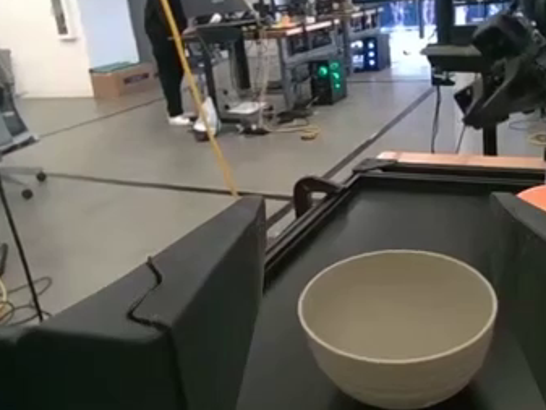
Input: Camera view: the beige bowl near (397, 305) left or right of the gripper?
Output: To line up with the beige bowl near (397, 305), the gripper must shift right.
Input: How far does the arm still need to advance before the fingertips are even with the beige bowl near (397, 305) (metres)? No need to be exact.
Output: The forward offset of the beige bowl near (397, 305) from the gripper's fingertips along the gripper's axis is 0.29 m.
